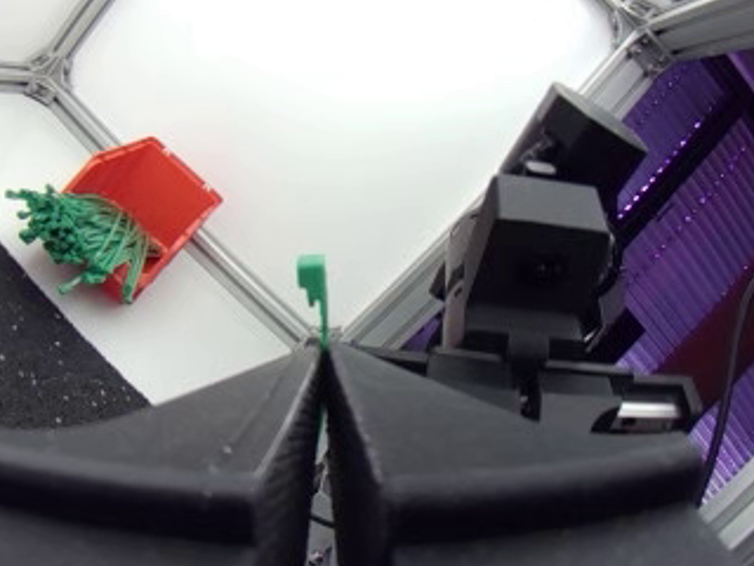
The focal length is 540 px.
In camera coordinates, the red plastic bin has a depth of 747 mm.
